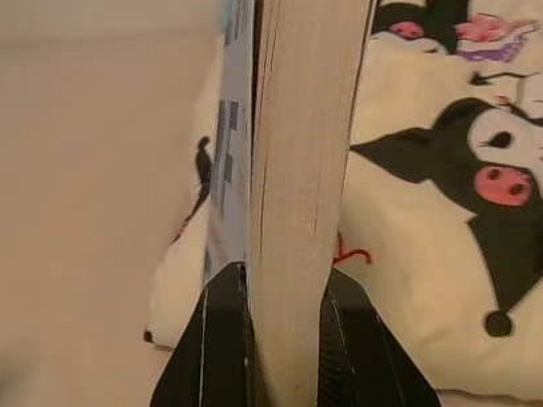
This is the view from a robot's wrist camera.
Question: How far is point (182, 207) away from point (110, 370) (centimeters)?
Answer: approx. 19.1 cm

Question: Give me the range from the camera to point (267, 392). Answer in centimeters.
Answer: approx. 8.2 cm

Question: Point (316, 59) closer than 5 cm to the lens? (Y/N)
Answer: N

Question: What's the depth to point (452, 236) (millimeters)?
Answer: approx. 415 mm

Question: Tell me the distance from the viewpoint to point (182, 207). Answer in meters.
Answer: approx. 0.583 m

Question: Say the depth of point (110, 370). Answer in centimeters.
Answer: approx. 46.0 cm

